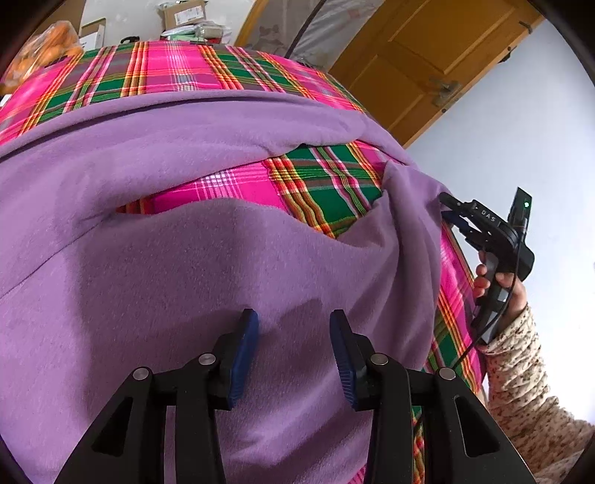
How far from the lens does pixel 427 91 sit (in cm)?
77.5

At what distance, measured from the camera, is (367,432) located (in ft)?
0.37

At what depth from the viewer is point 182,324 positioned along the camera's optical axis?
100 mm

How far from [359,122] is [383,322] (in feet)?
0.91

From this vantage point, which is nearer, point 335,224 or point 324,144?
point 335,224

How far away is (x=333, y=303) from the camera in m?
0.14

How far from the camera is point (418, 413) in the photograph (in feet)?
0.49

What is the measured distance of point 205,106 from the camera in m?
0.17

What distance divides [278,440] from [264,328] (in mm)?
69

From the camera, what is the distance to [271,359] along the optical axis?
115 millimetres

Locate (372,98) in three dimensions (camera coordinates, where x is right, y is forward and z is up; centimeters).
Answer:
(46.7, 109.9, 96.0)

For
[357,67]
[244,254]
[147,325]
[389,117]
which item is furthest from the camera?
[357,67]

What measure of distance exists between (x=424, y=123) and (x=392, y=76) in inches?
16.27

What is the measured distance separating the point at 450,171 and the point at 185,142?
4.385ft

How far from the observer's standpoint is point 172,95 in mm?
156

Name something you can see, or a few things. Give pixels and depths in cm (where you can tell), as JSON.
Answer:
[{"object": "purple fleece garment", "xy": [185, 260], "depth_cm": 10.8}, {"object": "orange bag", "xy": [44, 44]}]

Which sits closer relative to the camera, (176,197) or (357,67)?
(176,197)

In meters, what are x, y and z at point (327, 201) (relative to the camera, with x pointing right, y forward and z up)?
(0.030, 0.207, 0.050)
